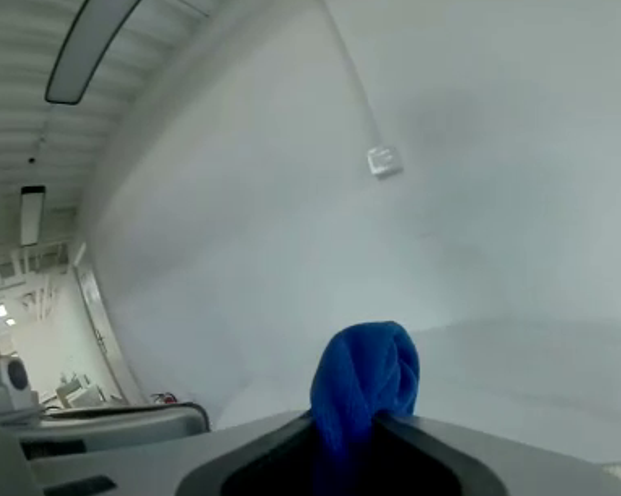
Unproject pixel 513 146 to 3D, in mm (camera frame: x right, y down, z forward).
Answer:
(595, -335, 583)

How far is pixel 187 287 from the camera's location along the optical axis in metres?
1.399

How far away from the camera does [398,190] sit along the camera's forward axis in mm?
775

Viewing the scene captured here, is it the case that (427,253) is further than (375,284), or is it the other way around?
(375,284)

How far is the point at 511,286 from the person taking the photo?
614 mm

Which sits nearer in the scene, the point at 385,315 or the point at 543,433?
the point at 543,433

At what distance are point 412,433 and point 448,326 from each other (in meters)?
0.815

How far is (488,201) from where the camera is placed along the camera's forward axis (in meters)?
0.637

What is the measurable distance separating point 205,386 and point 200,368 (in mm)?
147

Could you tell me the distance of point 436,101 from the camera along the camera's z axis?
0.682 meters

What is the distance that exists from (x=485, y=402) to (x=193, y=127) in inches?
63.38

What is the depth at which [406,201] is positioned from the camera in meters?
0.766

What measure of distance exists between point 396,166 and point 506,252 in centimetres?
45.0

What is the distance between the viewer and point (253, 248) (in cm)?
109.8

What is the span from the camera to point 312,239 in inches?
37.42

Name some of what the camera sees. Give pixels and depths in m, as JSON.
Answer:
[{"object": "cloth", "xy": [364, 378], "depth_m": 0.088}]

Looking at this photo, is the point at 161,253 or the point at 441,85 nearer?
the point at 441,85

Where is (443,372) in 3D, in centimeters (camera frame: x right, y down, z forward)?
(34.0, 31.5, 51.9)
